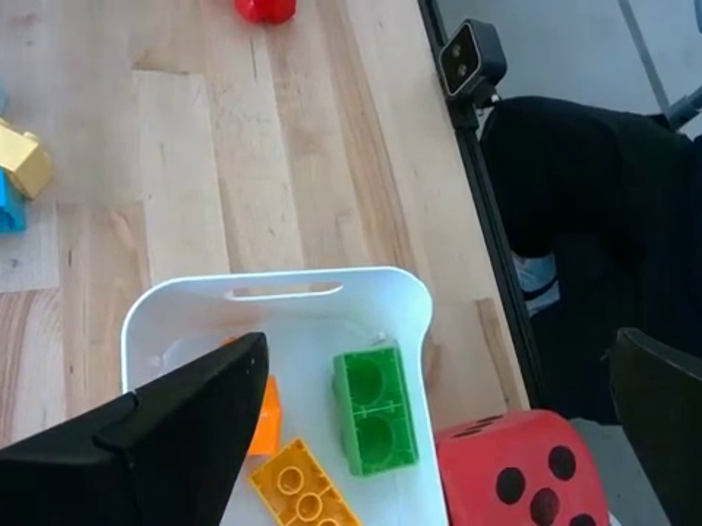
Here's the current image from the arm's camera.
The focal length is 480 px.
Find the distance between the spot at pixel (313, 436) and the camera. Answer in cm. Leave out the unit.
27.2
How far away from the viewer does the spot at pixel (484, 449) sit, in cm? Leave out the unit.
22.6
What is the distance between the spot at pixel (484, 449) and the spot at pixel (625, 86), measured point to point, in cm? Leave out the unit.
220.6
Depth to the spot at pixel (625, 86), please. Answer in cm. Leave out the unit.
193.2
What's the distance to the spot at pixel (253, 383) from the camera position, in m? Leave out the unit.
0.099
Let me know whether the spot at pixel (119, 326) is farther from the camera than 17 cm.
yes
